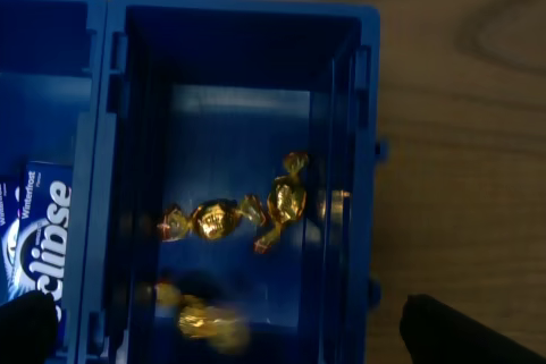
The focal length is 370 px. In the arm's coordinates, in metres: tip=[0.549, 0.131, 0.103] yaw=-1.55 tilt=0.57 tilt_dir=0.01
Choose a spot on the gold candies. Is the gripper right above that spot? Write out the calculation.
Gold candies: at (225, 218)
Going straight down, the gripper lands at: (233, 248)
Gap right in the image ≈ -0.005 m
Gap up in the image ≈ 0.017 m
Image right, in the arm's axes = (cos(yaw), sin(yaw)) = (cos(-1.55), sin(-1.55)) = (0.021, -1.000)
Image up, in the arm's axes = (-sin(yaw), cos(yaw)) = (1.000, 0.021)
Move = gap right × image right + gap up × image up = -0.005 × (0.021, -1.000) + 0.017 × (1.000, 0.021) = (0.017, 0.005) m
New position = tip + move = (0.549, 0.131) + (0.017, 0.005) = (0.566, 0.136) m
Distance to move = √(0.017² + 0.005²) = 0.018 m
Lined up (within 0.02 m)? 0.018 < 0.02, so yes
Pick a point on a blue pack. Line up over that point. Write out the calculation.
Blue pack: at (36, 239)
Going straight down, the gripper lands at: (233, 248)
Gap right in the image ≈ -0.086 m
Gap up in the image ≈ 0.007 m
Image right, in the arm's axes = (cos(yaw), sin(yaw)) = (cos(-1.55), sin(-1.55)) = (0.021, -1.000)
Image up, in the arm's axes = (-sin(yaw), cos(yaw)) = (1.000, 0.021)
Move = gap right × image right + gap up × image up = -0.086 × (0.021, -1.000) + 0.007 × (1.000, 0.021) = (0.005, 0.086) m
New position = tip + move = (0.549, 0.131) + (0.005, 0.086) = (0.554, 0.217) m
Distance to move = √(0.005² + 0.086²) = 0.086 m
Lined up to begin with (within 0.02 m)? 0.086 ≥ 0.02, so no
